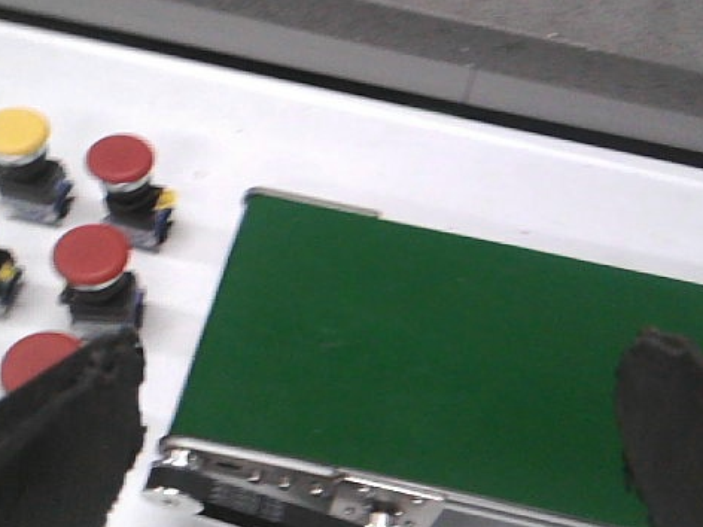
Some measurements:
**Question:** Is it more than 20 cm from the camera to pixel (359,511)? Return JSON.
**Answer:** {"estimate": true}

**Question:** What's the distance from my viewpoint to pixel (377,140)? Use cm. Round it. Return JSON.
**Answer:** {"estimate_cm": 55}

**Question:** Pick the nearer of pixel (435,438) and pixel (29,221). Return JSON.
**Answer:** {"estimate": "pixel (435,438)"}

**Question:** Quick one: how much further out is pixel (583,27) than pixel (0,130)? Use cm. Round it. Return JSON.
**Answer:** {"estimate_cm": 9}

